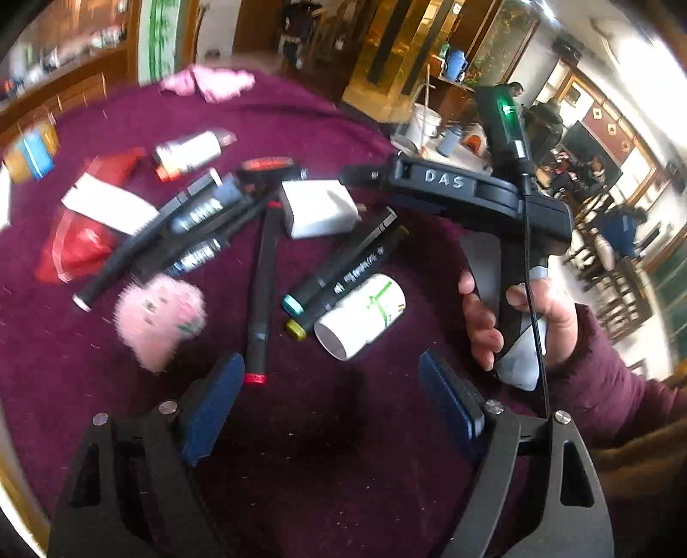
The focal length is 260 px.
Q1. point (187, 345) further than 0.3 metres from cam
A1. No.

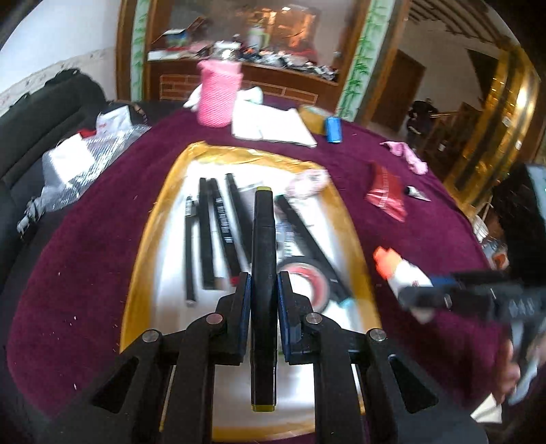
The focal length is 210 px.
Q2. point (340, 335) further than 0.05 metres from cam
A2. Yes.

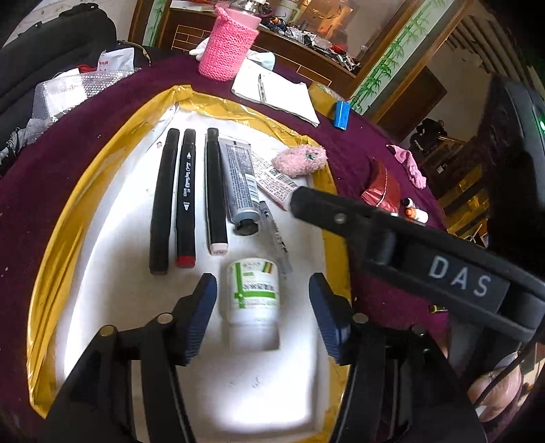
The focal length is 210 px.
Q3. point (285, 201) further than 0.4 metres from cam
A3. No.

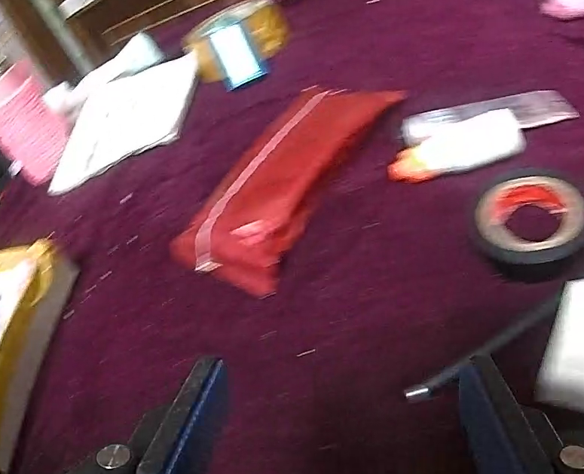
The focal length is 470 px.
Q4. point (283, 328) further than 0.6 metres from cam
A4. No.

